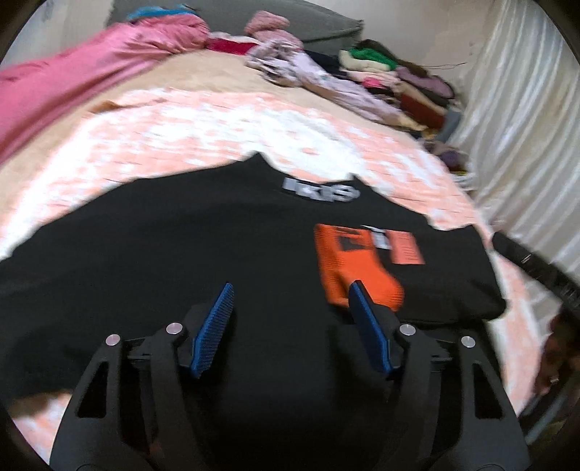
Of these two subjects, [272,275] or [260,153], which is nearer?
[272,275]

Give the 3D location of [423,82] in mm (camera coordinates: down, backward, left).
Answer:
(-1169, -1237, -1060)

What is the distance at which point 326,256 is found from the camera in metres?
0.18

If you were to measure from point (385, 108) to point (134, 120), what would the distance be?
770 mm

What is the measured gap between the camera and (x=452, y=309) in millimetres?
166

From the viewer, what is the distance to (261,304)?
134 mm

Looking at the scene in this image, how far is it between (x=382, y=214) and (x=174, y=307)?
0.748 ft

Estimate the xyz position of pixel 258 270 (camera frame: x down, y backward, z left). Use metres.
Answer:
(0.027, -0.149, 0.021)

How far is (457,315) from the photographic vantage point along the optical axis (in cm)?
16.2

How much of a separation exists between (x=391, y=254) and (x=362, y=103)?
664 mm

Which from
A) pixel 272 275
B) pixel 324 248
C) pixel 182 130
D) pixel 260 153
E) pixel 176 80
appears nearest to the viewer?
pixel 272 275

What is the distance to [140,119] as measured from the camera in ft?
0.83

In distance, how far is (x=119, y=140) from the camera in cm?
21.1

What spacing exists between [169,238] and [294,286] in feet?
0.30

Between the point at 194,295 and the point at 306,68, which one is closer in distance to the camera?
the point at 194,295

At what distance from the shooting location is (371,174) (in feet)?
1.11

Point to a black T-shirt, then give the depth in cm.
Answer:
[181,231], 13.7 cm

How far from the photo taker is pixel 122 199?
0.14m
